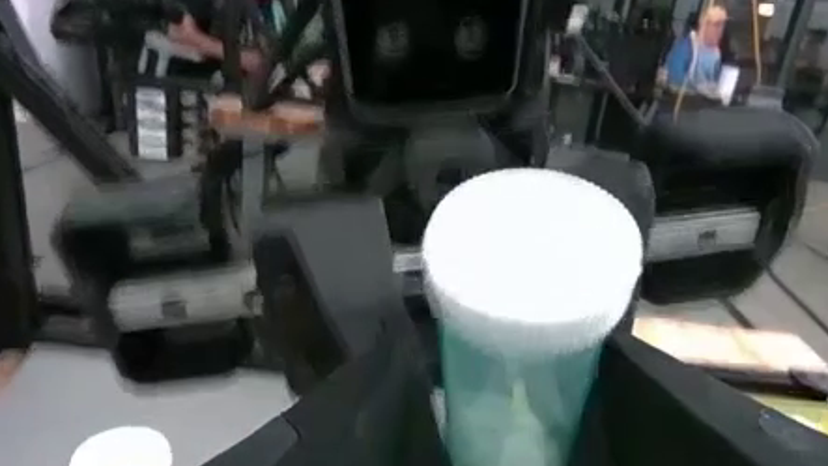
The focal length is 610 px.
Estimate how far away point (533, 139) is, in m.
0.157
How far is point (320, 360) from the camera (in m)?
0.142
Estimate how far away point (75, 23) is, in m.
1.349
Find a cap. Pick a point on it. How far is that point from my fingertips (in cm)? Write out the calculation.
Where the fingertips would meet: pixel (515, 364), depth: about 10.9 cm
Cap: pixel (533, 257), depth: about 7.3 cm
Forward = object depth - fingertip depth = 7.3 - 10.9 = -3.6 cm
Right of the fingertips: about -0.1 cm
Down from the fingertips: about -1.9 cm
Total distance = sqrt(forward^2 + right^2 + down^2) = sqrt((-3.6)^2 + (-0.1)^2 + (-1.9)^2) = 4.1 cm
